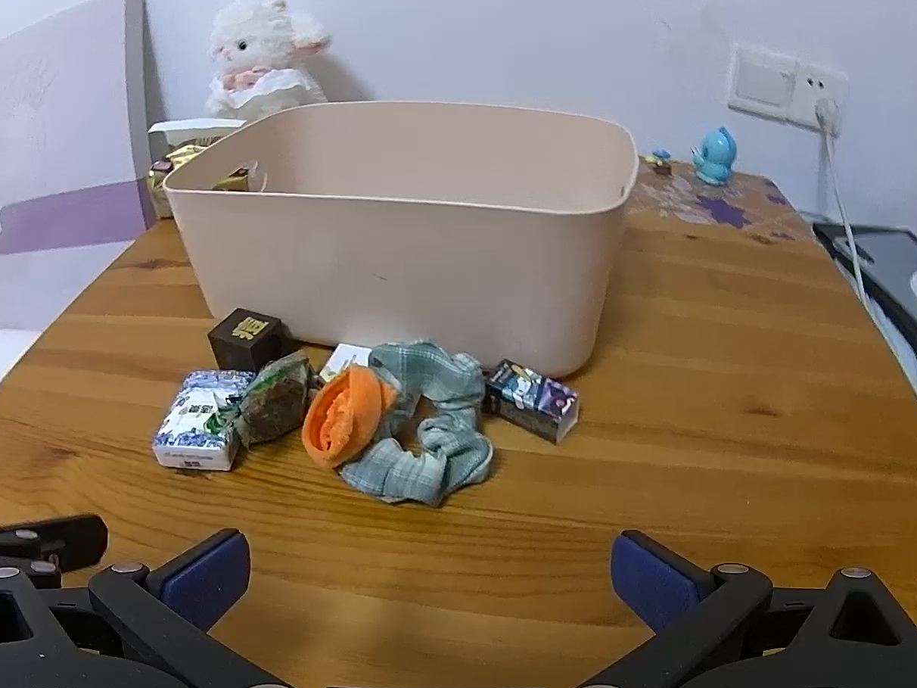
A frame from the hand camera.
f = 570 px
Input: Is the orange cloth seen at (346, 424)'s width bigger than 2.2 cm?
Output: yes
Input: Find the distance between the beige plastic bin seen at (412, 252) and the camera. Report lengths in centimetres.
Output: Approximately 27.9 cm.
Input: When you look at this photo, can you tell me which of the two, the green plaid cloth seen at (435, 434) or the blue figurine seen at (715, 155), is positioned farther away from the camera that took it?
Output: The more distant is the blue figurine.
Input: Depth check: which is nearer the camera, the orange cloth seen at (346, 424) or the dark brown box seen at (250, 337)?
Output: That would be the orange cloth.
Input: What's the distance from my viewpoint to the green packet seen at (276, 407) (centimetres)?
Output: Looks like 29.6 cm.
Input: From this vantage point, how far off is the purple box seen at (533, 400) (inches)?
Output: Roughly 11.6 in from the viewpoint.
